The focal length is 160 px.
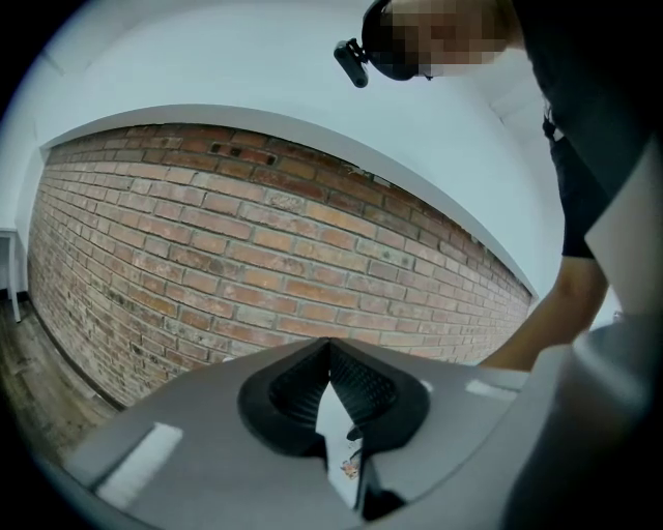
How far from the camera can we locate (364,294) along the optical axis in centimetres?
40.3

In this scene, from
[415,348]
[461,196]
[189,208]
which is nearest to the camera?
[189,208]

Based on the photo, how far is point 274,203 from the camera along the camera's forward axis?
1.081 feet

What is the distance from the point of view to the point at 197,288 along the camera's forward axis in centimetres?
29.6

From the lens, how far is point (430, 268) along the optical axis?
18.36 inches

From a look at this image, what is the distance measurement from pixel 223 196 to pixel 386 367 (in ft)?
1.348

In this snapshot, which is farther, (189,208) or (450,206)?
(450,206)

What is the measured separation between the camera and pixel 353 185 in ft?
1.235

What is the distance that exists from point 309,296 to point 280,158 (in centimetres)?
34.0

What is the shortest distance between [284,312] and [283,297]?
0.035 meters

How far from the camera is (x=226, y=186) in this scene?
29.8 centimetres

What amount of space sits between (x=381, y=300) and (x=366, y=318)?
66 mm

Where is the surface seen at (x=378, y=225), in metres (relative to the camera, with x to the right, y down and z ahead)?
(0.130, -0.107, 0.402)

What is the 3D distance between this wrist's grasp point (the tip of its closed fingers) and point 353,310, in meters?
0.300

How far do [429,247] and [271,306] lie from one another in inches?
19.56

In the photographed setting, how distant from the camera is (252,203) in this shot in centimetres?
31.7

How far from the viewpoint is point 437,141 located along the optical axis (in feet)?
1.086

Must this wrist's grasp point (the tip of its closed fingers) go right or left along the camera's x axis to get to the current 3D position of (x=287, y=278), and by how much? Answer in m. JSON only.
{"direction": "left", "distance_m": 0.105}

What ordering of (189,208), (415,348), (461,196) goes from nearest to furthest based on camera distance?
(189,208) → (461,196) → (415,348)

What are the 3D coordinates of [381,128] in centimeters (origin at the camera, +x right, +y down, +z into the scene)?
(11.9, -31.4, 28.4)

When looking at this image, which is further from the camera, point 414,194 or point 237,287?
point 414,194

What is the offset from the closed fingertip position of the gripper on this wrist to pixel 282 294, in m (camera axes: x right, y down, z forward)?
(-0.117, 0.015, 0.237)

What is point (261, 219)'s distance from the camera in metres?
0.325

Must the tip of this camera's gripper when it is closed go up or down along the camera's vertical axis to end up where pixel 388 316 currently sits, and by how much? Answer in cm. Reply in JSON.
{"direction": "down", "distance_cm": 9.8}

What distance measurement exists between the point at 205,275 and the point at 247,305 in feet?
0.388

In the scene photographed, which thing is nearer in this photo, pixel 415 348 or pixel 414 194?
pixel 414 194

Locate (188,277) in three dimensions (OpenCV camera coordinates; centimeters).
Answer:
(-33.0, 3.1, 29.0)
